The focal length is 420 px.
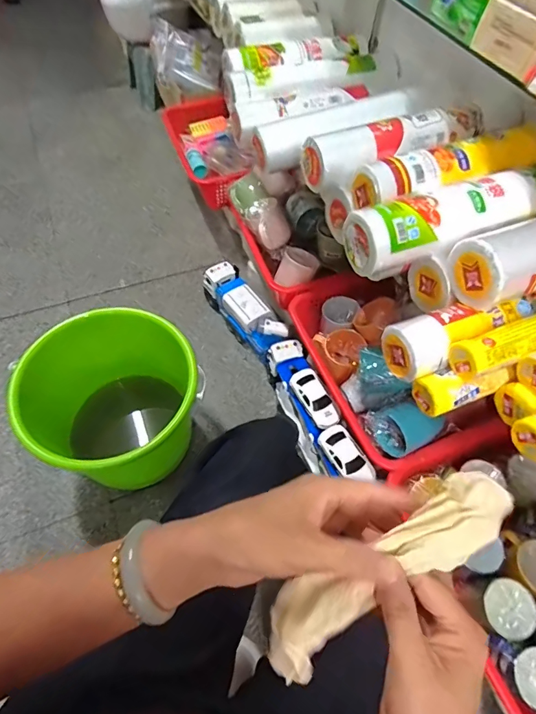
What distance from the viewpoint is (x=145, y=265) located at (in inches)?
53.99

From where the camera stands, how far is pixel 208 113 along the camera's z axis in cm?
145.1

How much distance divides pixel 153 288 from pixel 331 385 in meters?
0.669

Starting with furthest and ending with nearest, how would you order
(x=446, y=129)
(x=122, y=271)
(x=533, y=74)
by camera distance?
(x=122, y=271), (x=446, y=129), (x=533, y=74)

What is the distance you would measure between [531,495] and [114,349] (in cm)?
85.6

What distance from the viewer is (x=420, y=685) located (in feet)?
0.780

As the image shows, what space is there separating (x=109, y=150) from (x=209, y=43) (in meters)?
0.569

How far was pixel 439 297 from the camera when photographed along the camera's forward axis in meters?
0.565

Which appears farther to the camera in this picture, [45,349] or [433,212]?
[45,349]

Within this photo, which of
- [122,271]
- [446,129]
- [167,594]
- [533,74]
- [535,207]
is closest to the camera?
[167,594]

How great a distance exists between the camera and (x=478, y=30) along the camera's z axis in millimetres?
488

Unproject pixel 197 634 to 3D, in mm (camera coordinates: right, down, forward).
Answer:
(-74, 291, 437)

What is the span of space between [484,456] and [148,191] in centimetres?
144.8

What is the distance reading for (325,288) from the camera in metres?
0.962

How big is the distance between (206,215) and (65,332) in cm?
78.1

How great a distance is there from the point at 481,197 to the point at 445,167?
2.99 inches

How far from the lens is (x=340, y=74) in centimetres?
84.7

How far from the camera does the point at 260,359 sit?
44.09 inches

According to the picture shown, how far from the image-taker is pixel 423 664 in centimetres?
24.1

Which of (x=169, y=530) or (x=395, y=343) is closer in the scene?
(x=169, y=530)

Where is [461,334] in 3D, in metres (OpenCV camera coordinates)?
(0.231, -0.027, 0.498)

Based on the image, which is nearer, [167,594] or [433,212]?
[167,594]

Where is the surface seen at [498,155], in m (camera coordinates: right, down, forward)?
(0.323, -0.282, 0.584)
